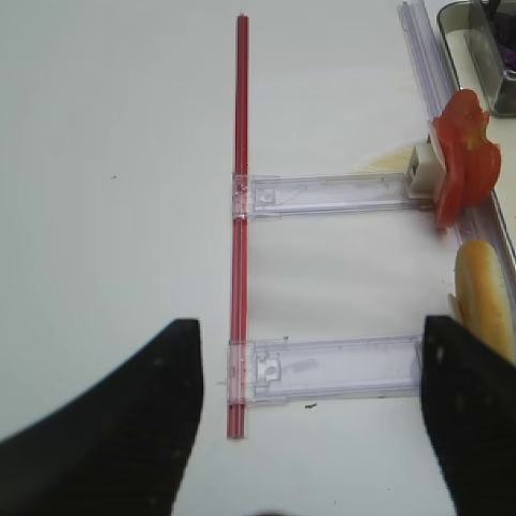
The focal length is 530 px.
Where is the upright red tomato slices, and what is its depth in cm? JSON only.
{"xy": [466, 160], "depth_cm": 36.9}
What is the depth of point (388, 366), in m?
0.334
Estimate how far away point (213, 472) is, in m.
0.302
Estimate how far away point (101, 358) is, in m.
0.338
